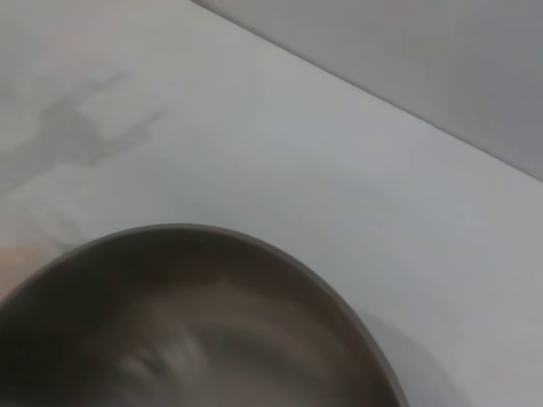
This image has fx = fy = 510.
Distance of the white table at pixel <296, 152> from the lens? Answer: 429 mm
